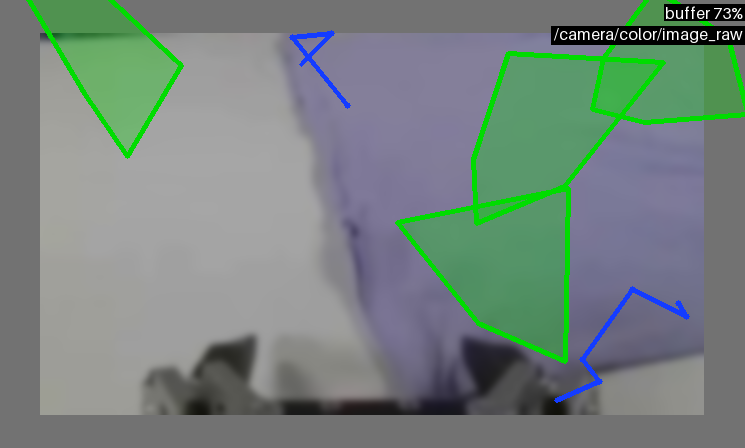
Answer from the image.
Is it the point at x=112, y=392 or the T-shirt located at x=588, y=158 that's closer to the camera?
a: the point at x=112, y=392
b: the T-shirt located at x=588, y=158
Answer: a
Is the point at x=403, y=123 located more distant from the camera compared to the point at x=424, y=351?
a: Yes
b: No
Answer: a
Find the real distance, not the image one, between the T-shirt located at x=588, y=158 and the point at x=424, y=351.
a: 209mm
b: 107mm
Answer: a
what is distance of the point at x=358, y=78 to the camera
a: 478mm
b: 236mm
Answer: a
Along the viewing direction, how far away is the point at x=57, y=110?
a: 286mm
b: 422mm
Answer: b
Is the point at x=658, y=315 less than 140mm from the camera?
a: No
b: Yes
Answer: a
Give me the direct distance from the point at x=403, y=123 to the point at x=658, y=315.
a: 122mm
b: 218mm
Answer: b
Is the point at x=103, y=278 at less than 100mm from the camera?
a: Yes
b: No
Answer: b
